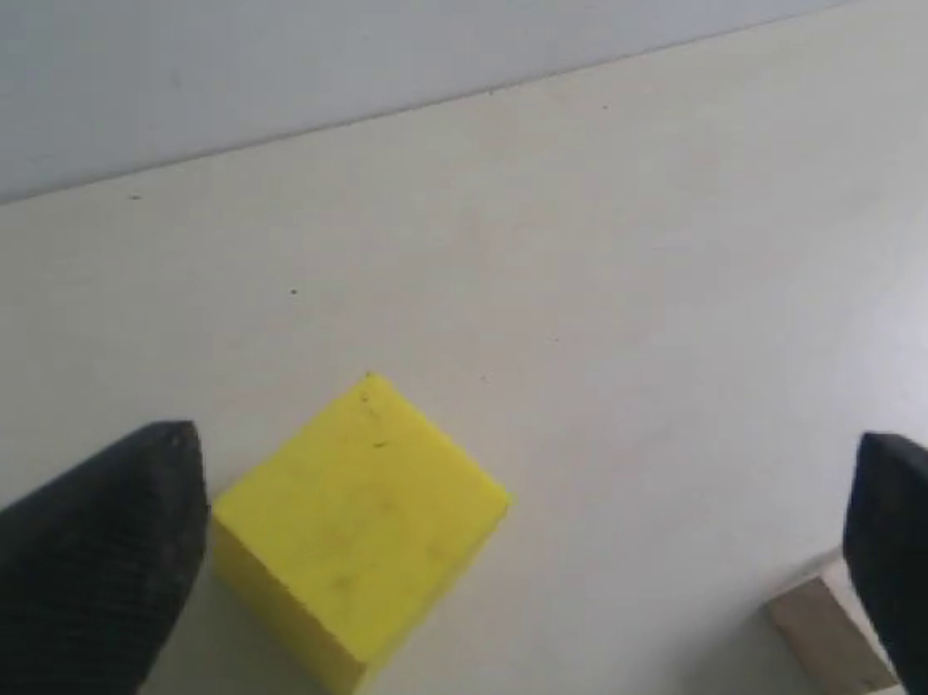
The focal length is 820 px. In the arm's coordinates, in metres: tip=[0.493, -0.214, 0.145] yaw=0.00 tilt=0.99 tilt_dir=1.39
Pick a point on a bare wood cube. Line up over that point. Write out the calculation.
Bare wood cube: at (824, 639)
Going straight down, the gripper lands at: (387, 678)
Error right in the picture ≈ 0.144 m
Error up in the picture ≈ 0.015 m
Picture right, in the arm's axes = (cos(yaw), sin(yaw)) = (cos(0.00), sin(0.00)) = (1.000, 0.000)
Picture up, in the arm's axes = (-sin(yaw), cos(yaw)) = (0.000, 1.000)
Move = error right × picture right + error up × picture up = 0.144 × (1.000, 0.000) + 0.015 × (0.000, 1.000) = (0.144, 0.015) m
Goal = tip + move = (0.493, -0.214) + (0.144, 0.015) = (0.637, -0.199) m
Length of the move = √(0.144² + 0.015²) = 0.145 m
Lined up already (within 0.02 m)? 0.145 ≥ 0.02, so no
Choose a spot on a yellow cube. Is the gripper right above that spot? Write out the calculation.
Yellow cube: at (360, 532)
Going straight down, the gripper lands at: (387, 678)
Error right in the picture ≈ -0.018 m
Error up in the picture ≈ 0.025 m
Picture right, in the arm's axes = (cos(yaw), sin(yaw)) = (cos(0.00), sin(0.00)) = (1.000, 0.000)
Picture up, in the arm's axes = (-sin(yaw), cos(yaw)) = (0.000, 1.000)
Move = error right × picture right + error up × picture up = -0.018 × (1.000, 0.000) + 0.025 × (0.000, 1.000) = (-0.018, 0.025) m
Goal = tip + move = (0.493, -0.214) + (-0.018, 0.025) = (0.475, -0.189) m
Length of the move = √((-0.018)² + 0.025²) = 0.031 m
Lined up (within 0.02 m)? 0.031 ≥ 0.02, so no
